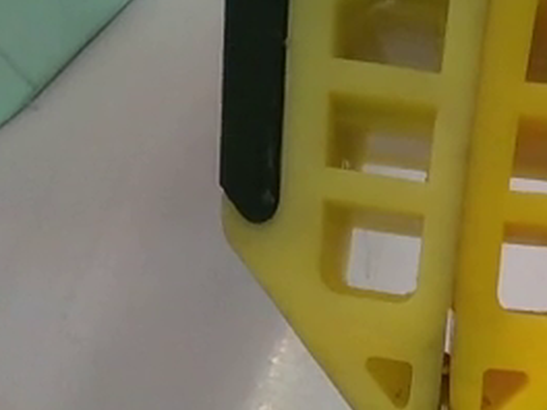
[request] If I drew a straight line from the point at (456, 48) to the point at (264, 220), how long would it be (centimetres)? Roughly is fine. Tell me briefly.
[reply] Straight line: 3 centimetres.
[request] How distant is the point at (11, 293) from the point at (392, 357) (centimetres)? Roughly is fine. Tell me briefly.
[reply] Estimated: 32 centimetres.
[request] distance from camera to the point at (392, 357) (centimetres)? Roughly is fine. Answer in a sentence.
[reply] It's about 9 centimetres away.
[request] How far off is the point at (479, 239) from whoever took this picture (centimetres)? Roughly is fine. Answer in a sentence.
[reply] That's 8 centimetres.
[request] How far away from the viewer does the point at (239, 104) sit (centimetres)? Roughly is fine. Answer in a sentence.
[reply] It's about 8 centimetres away.
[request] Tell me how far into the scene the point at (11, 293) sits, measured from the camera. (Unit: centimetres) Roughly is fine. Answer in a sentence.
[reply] It's 38 centimetres away.
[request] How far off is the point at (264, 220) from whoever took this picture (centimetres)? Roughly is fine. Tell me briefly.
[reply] Somewhere near 9 centimetres.
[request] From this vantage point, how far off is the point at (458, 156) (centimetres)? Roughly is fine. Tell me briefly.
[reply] Around 8 centimetres.
